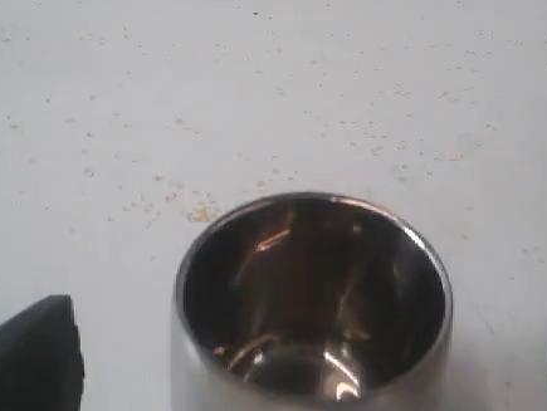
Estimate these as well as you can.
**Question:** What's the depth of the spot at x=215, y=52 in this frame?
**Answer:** Approximately 396 mm

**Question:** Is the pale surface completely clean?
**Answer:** No, it has crumbs scattered on it.

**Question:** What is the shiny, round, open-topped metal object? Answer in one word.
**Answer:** Cup

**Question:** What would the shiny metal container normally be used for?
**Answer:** It is normally used for holding drinks or other contents.

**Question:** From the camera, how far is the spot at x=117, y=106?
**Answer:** Approximately 350 mm

